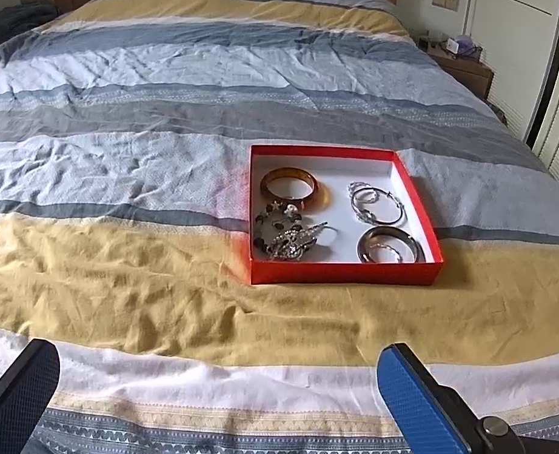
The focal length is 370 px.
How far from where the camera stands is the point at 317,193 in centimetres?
48.4

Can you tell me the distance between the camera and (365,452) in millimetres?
237

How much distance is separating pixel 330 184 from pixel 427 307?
216 mm

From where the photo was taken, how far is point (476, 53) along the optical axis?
1.70 metres

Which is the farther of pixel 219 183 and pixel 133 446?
pixel 219 183

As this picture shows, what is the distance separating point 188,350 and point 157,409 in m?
0.07

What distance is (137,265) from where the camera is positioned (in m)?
0.37

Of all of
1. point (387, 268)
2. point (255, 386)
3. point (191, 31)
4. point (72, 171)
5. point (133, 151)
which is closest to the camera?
point (255, 386)

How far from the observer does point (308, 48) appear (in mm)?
1042

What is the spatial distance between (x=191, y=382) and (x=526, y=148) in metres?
0.82

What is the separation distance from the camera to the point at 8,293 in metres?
0.31

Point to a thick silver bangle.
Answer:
(387, 245)

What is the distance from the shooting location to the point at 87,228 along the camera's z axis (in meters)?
0.40

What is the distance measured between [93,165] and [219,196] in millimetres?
201

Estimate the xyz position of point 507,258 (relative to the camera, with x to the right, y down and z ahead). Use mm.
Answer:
(301, 38, 422)

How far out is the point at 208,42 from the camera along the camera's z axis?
1.02m

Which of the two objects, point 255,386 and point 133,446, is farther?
point 255,386

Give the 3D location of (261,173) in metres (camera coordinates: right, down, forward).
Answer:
(-0.024, -0.072, 0.499)
